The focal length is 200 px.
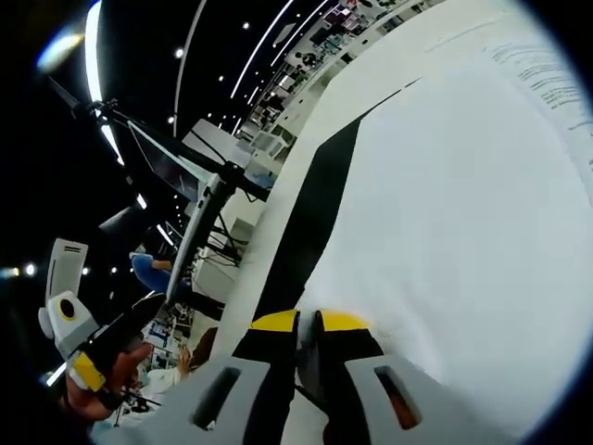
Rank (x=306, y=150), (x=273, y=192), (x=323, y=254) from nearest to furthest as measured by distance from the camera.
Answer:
(x=323, y=254)
(x=306, y=150)
(x=273, y=192)

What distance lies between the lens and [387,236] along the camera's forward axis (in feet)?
0.360

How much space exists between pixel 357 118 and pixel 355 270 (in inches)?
9.06

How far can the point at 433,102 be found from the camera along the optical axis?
0.376 feet

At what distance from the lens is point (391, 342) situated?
0.238ft

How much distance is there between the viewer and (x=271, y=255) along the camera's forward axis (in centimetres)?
26.6

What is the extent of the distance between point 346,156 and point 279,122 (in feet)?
9.103

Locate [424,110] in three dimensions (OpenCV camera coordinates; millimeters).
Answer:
(104, -100, 122)

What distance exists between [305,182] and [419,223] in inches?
8.59

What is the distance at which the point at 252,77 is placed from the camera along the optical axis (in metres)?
4.058

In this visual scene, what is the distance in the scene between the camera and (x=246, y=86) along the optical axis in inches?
163.65

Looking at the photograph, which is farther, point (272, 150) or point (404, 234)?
point (272, 150)

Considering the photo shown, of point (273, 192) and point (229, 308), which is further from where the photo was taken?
point (273, 192)

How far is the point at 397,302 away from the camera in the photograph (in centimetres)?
8.2

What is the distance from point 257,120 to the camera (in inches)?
177.97

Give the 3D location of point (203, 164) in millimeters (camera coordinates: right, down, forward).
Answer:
(-262, -164, 447)

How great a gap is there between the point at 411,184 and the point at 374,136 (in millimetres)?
96

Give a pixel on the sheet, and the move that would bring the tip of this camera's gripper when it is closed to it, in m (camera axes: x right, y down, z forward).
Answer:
[463,205], offset (0.074, -0.072, -0.054)
